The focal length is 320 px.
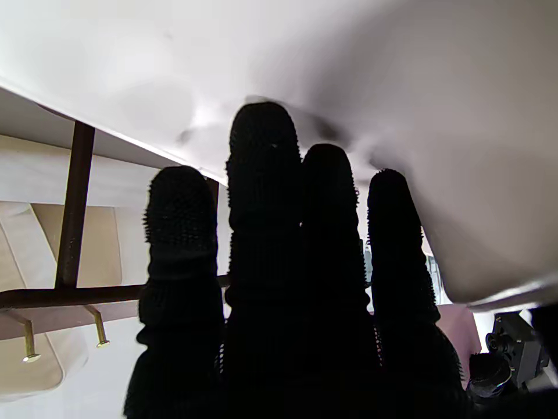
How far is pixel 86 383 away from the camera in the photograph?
0.421 metres

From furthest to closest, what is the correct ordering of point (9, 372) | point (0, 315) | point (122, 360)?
point (122, 360), point (9, 372), point (0, 315)

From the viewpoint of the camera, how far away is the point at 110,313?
0.303 m

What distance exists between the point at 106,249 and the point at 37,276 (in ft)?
0.297

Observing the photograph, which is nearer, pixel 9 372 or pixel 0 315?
pixel 0 315

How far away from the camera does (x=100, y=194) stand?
493mm

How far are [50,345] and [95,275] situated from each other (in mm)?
94

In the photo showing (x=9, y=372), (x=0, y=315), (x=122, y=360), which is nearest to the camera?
(x=0, y=315)

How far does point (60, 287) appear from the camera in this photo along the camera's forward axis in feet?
0.900

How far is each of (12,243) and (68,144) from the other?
0.438ft

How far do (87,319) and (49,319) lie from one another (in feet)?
0.100

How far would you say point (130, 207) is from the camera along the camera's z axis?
1.736 feet

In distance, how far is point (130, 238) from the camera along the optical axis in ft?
1.693

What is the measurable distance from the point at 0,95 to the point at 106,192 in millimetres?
221

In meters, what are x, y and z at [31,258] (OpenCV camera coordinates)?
(-0.291, 0.057, 0.404)

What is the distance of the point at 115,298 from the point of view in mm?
291

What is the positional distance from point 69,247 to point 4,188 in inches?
7.64

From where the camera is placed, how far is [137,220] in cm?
53.3

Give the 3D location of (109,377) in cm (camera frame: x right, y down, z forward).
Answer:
(-22.4, 22.4, 44.6)

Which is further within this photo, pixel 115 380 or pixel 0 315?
pixel 115 380

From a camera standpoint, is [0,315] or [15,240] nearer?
[0,315]

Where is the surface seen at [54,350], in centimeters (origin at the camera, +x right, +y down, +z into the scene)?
(-26.2, 16.6, 39.9)

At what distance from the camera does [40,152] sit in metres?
0.432
